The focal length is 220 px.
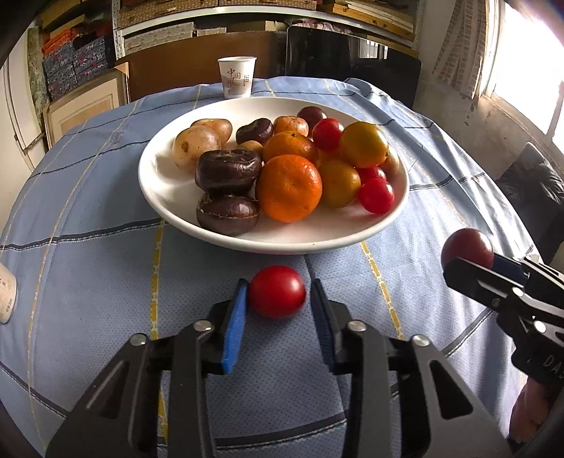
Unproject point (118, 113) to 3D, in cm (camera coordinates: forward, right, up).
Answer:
(34.3, -37.1, 27.6)

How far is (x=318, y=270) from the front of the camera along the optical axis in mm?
146

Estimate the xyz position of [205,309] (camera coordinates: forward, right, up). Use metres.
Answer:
(0.124, -0.046, -0.048)

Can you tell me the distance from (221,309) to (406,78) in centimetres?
166.2

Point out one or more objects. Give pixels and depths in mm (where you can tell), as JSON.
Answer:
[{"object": "window", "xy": [521, 63]}, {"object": "wide white ceramic bowl", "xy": [162, 183], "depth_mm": 163}, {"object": "white paper cup", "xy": [237, 76], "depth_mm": 316}]

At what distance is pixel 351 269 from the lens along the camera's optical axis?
149 mm

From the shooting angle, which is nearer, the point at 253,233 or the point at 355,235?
the point at 355,235

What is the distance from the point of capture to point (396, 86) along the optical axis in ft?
3.44

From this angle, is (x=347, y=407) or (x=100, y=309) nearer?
(x=347, y=407)

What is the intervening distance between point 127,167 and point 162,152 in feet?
0.24

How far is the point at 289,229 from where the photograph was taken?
6.05 inches

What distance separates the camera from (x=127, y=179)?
19.6cm

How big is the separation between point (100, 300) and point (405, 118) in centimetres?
56.8

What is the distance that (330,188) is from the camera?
0.496 ft

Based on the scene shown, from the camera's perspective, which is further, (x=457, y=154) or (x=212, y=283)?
(x=457, y=154)

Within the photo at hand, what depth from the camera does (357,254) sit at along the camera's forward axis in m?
0.16

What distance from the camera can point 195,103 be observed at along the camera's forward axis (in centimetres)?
34.6

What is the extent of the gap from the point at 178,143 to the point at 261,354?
17.6 centimetres
